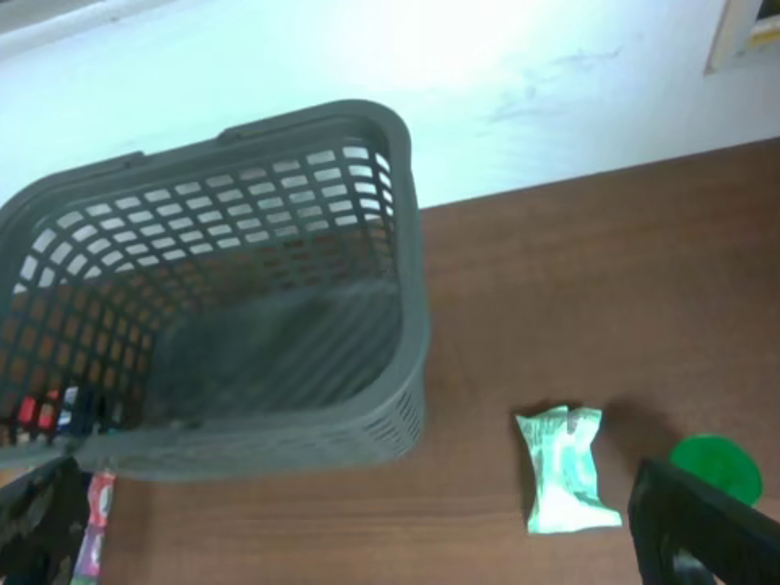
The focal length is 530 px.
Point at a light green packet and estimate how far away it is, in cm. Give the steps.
Pixel: (559, 431)
Edges: (560, 406), (575, 531)
Size in the image = sqrt((575 - 560)^2 + (531 - 406)^2) = 126 px
Actual size: about 11.6 cm
Distance from the camera = focal length * actual size / size in the image = 530 * 11.6 / 126 = 48.8 cm
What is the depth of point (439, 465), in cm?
57.1
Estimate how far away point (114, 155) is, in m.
0.647
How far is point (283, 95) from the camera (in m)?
0.581
